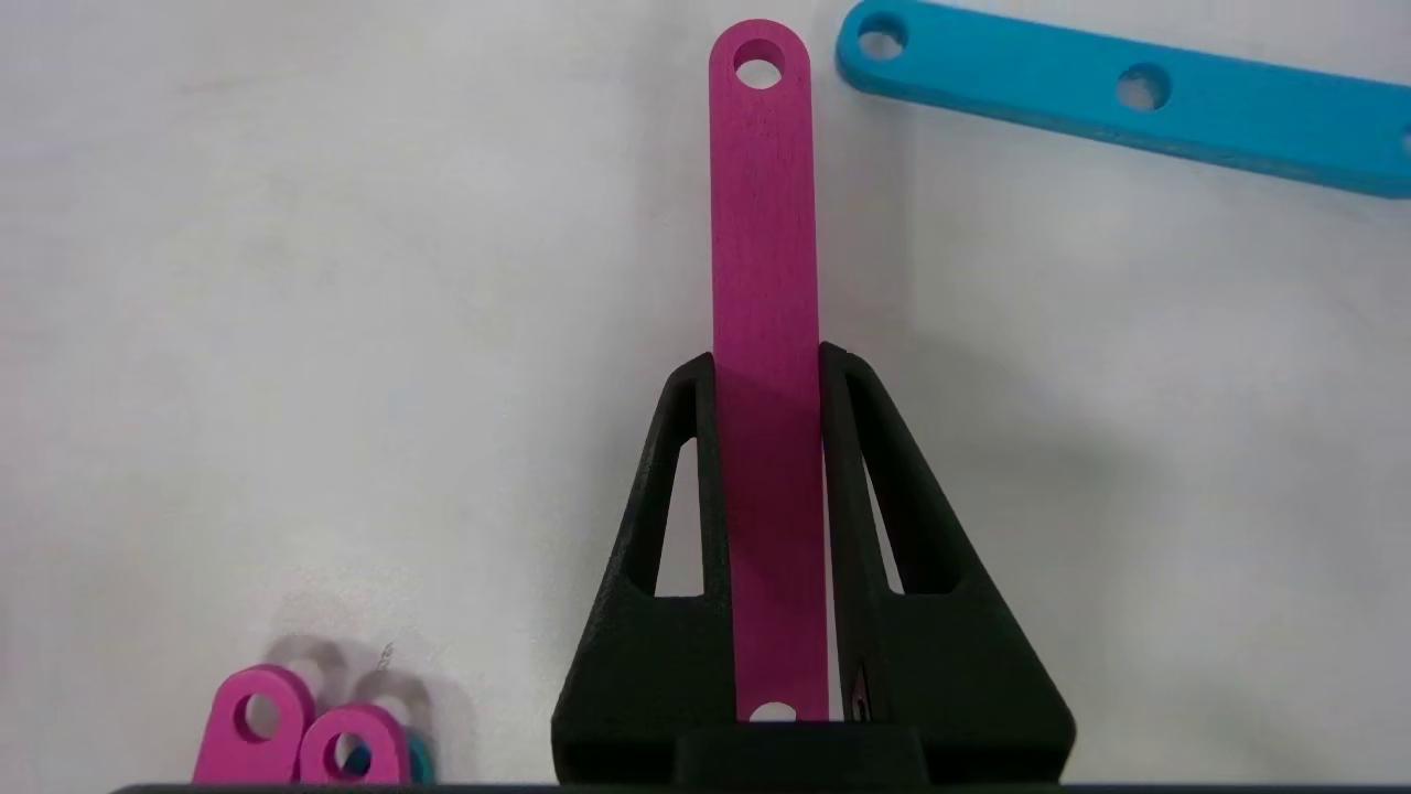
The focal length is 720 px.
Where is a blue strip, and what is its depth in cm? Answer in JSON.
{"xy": [1124, 100], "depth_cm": 14.2}
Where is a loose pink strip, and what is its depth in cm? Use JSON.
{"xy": [766, 276], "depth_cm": 12.8}
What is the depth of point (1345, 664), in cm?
13.0
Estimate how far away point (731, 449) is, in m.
0.126
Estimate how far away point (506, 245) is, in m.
0.155
